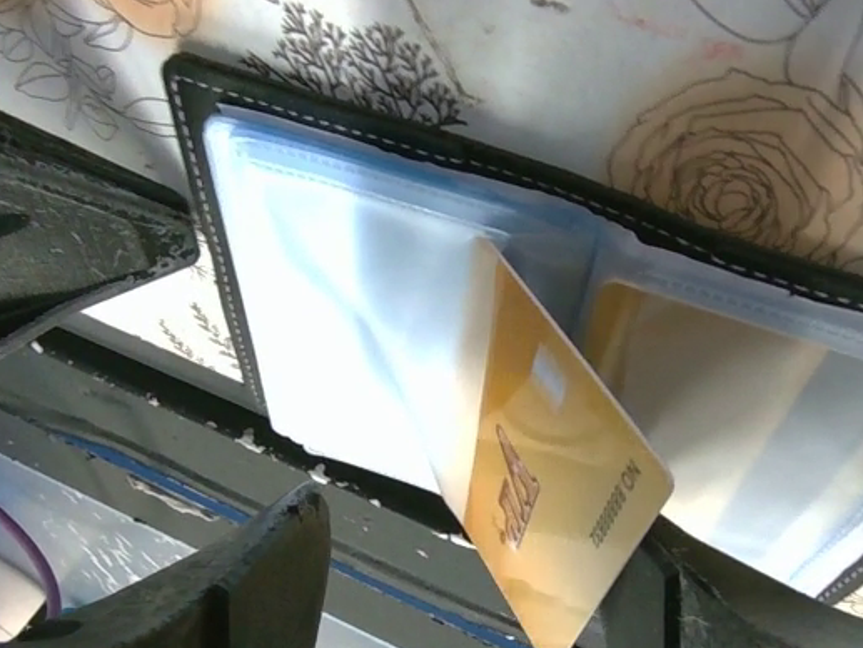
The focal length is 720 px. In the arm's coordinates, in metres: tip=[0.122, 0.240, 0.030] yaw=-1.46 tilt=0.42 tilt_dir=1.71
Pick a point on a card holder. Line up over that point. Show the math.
Card holder: pixel (837, 399)
Where the gripper would land: (472, 471)
Gap right in the image ≈ 0.059 m
Gap up in the image ≈ 0.037 m
Image right, in the arm's axes = (cos(yaw), sin(yaw)) = (cos(-1.46), sin(-1.46)) = (0.111, -0.994)
Image up, in the arm's axes = (-sin(yaw), cos(yaw)) = (0.994, 0.111)
Move = gap right × image right + gap up × image up = 0.059 × (0.111, -0.994) + 0.037 × (0.994, 0.111) = (0.043, -0.055) m
Goal = tip + move = (0.122, 0.240) + (0.043, -0.055) = (0.165, 0.185) m
Distance to move = √(0.043² + (-0.055)²) = 0.070 m
Lined up already (within 0.02 m)? 0.070 ≥ 0.02, so no
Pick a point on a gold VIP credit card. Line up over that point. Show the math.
Gold VIP credit card: pixel (571, 481)
Where the gripper would land: (472, 471)
Gap right in the image ≈ 0.023 m
Gap up in the image ≈ 0.026 m
Image right, in the arm's axes = (cos(yaw), sin(yaw)) = (cos(-1.46), sin(-1.46)) = (0.111, -0.994)
Image up, in the arm's axes = (-sin(yaw), cos(yaw)) = (0.994, 0.111)
Move = gap right × image right + gap up × image up = 0.023 × (0.111, -0.994) + 0.026 × (0.994, 0.111) = (0.028, -0.020) m
Goal = tip + move = (0.122, 0.240) + (0.028, -0.020) = (0.150, 0.220) m
Distance to move = √(0.028² + (-0.020)²) = 0.034 m
Lined up already (within 0.02 m)? 0.034 ≥ 0.02, so no
